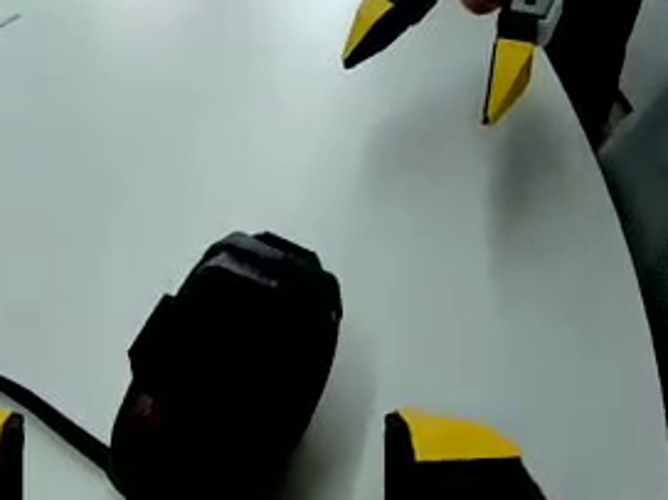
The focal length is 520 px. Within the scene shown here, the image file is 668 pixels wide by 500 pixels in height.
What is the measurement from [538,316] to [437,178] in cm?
11.6

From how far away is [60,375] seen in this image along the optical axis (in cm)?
18.5

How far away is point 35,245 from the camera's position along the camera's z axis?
0.229 meters

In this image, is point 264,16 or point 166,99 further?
point 264,16

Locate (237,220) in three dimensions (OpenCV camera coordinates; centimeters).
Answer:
(-5.1, -1.5, 27.0)

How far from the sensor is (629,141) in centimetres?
37.3

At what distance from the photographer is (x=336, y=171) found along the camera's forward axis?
31.6 centimetres

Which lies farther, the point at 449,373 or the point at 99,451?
the point at 449,373

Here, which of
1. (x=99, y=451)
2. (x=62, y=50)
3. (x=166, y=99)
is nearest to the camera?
(x=99, y=451)

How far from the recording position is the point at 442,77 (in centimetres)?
44.8

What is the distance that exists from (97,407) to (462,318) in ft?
0.552

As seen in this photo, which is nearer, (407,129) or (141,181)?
(141,181)

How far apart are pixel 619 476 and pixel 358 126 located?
0.277 meters

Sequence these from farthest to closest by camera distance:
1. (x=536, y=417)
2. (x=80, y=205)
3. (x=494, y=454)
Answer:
(x=80, y=205) > (x=536, y=417) > (x=494, y=454)

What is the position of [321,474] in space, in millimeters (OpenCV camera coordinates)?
(-1, 84, 182)

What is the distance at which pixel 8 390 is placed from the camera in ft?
0.550

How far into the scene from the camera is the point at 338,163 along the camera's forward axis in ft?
1.055

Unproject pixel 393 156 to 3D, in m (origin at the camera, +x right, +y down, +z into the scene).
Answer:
(0.040, -0.061, 0.339)

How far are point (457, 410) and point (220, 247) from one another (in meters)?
0.134

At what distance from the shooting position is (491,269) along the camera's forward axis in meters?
0.276

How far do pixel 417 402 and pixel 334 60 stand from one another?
1.067 ft

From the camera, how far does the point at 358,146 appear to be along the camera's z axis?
13.37 inches

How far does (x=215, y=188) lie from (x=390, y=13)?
0.143 metres
